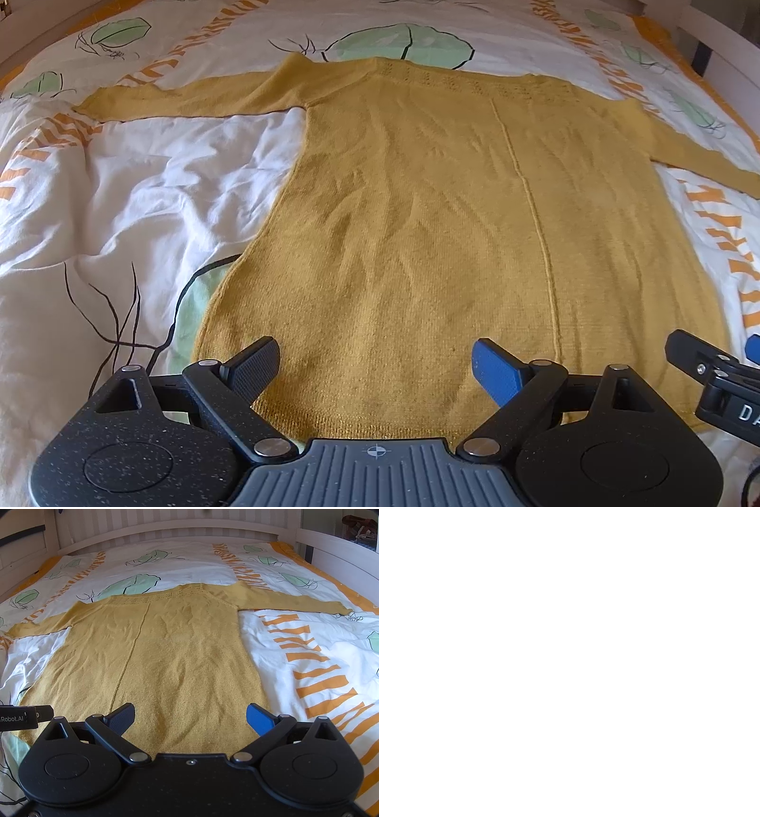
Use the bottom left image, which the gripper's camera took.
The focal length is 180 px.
- Which is further into the scene, the spot at pixel (91, 559) or the spot at pixel (150, 649)?
- the spot at pixel (91, 559)
- Which is further into the scene, the spot at pixel (254, 545) or the spot at pixel (108, 675)?
- the spot at pixel (254, 545)
- Which is further into the scene, the spot at pixel (85, 690) or the spot at pixel (250, 646)?
- the spot at pixel (250, 646)
- Is the spot at pixel (67, 776) in excess of 0.02m from the lens? True or false?
- true
